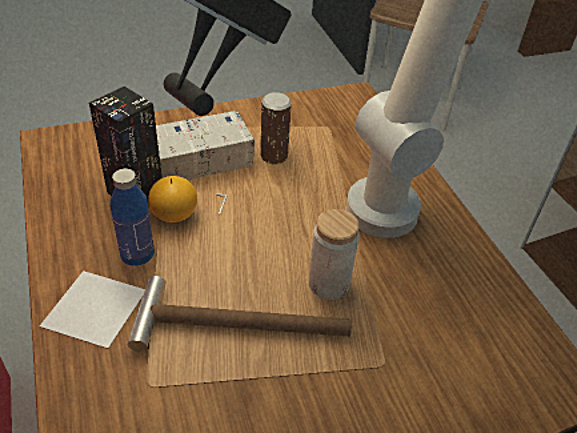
**Question:** camera to the can at column 275, row 127 distance pls
I need it in inches. Digits only.
**Answer:** 42.6

**Question:** For this image, determine the depth of the bottle at column 131, row 219. I need it in inches. Digits only.
**Answer:** 35.2

**Question:** Give me the range from the camera to the tile at column 93, row 309. I need it in inches. Digits only.
**Answer:** 35.6

**Question:** Measure the tile at column 93, row 309 to the box at column 204, row 145, straight line. I need it in inches. Digits only.
**Answer:** 13.3

